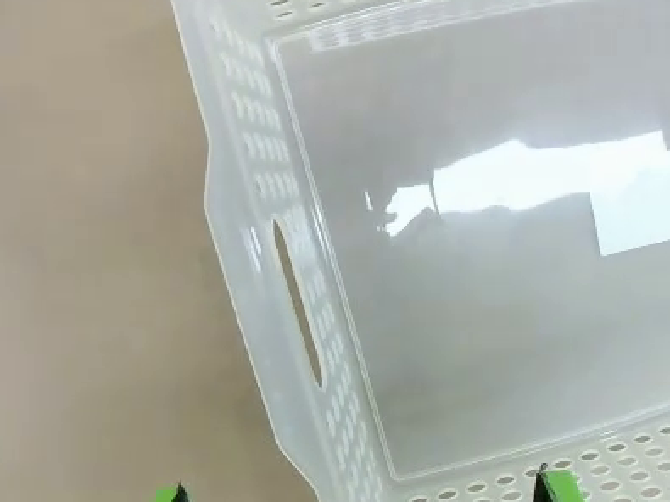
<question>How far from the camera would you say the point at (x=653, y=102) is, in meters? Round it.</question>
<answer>About 0.22 m.</answer>
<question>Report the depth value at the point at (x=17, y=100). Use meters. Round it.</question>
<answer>About 0.23 m.</answer>
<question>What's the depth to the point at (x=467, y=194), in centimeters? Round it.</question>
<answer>About 22 cm.</answer>
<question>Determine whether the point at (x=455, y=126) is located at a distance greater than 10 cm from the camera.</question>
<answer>Yes.</answer>
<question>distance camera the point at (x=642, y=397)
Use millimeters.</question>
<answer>About 230 mm.</answer>
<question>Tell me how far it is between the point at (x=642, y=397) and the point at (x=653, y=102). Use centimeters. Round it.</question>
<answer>About 12 cm.</answer>
